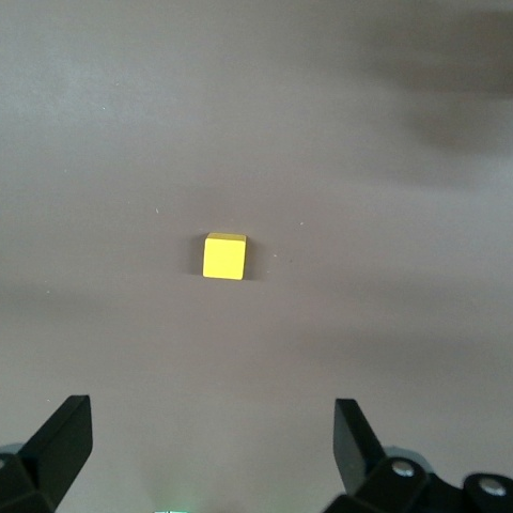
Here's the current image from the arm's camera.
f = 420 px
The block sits 0.353 metres from the gripper's fingertips.
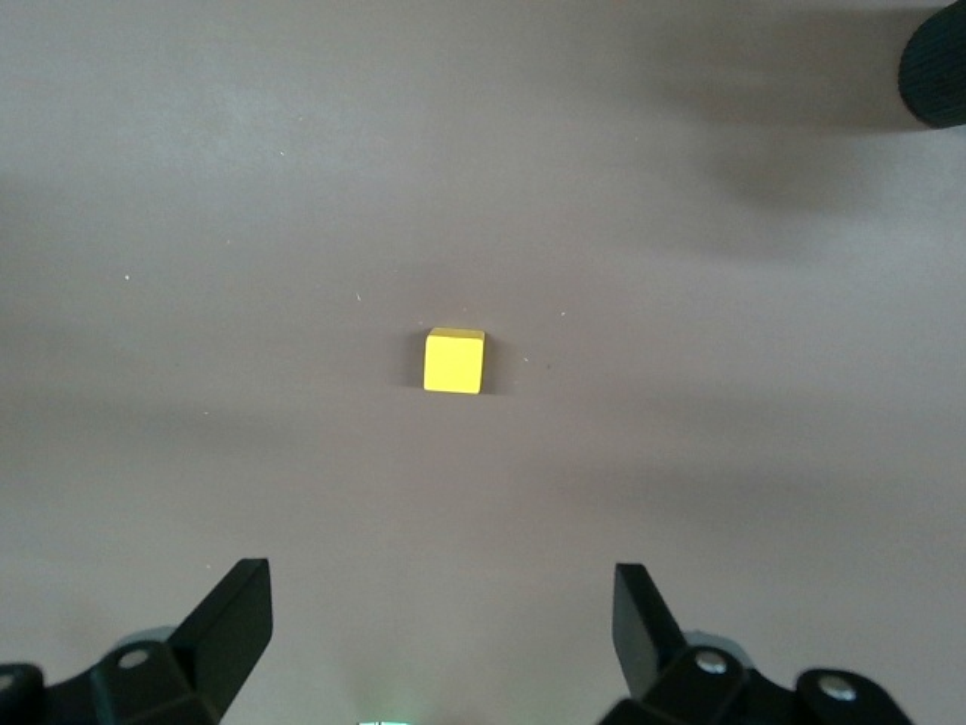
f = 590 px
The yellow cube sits 0.353 metres from the gripper's fingertips.
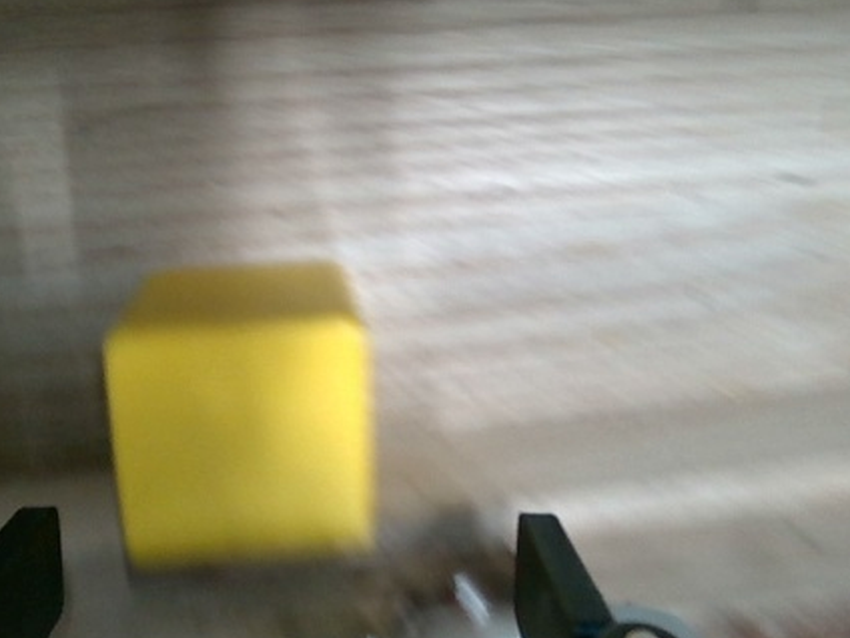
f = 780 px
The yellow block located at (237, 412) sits 0.035 metres from the gripper's fingertips.
